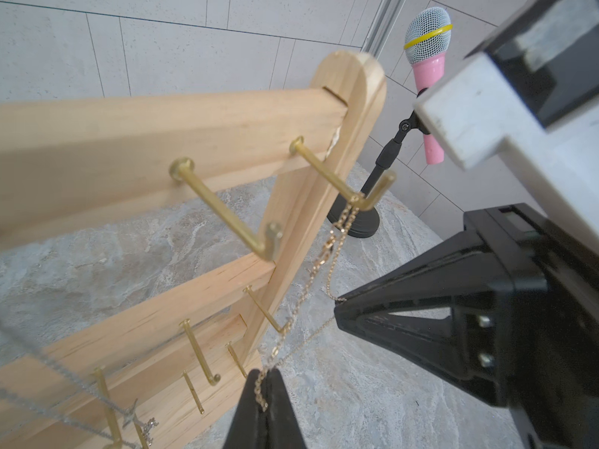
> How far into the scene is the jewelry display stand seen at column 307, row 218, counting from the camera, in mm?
approximately 127 mm
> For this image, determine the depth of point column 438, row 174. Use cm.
approximately 59.9 cm
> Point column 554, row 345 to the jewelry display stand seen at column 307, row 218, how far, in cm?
approximately 10.2 cm
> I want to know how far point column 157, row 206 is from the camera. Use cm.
approximately 6.2 cm
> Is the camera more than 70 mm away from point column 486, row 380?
yes
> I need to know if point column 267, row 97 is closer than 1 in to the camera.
no
